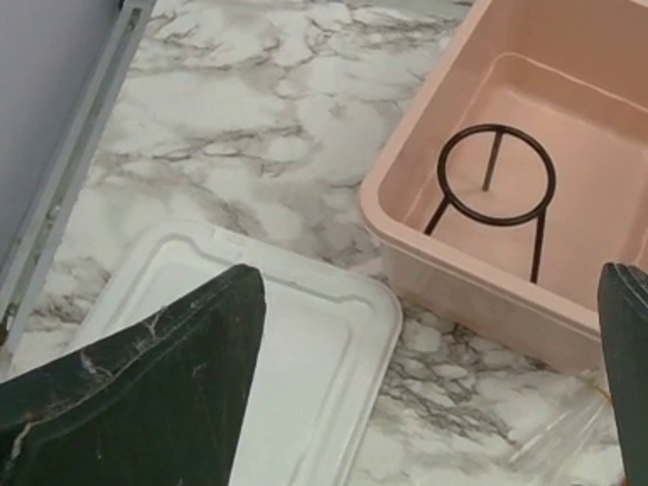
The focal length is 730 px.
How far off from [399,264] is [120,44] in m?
0.392

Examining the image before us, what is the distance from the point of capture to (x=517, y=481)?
517 millimetres

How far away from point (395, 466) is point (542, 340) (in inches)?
5.38

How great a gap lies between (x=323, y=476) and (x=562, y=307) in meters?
0.204

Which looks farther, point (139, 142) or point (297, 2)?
point (297, 2)

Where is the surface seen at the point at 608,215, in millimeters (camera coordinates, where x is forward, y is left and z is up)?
(607, -247, 23)

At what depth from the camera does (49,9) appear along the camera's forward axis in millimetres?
659

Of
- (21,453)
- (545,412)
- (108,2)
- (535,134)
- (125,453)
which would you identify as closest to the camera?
(21,453)

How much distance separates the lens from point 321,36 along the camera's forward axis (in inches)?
27.96

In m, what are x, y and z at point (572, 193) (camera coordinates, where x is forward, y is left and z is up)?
(0.618, -0.219, 0.043)

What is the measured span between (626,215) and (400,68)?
254 millimetres

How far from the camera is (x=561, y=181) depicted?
62.5cm

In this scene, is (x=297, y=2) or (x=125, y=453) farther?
(x=297, y=2)

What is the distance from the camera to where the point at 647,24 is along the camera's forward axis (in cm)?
54.4

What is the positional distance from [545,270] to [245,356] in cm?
48.5

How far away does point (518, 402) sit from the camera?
54.2cm

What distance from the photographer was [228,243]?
1.962ft

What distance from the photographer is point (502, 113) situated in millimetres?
658

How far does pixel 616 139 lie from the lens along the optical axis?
2.097 ft

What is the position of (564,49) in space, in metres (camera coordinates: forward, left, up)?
(0.610, -0.211, 0.170)

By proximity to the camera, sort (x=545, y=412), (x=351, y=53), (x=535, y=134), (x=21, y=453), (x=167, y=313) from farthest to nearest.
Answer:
(x=351, y=53) > (x=535, y=134) > (x=545, y=412) > (x=167, y=313) > (x=21, y=453)

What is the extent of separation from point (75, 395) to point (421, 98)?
16.87 inches

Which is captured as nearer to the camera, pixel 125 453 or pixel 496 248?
pixel 125 453
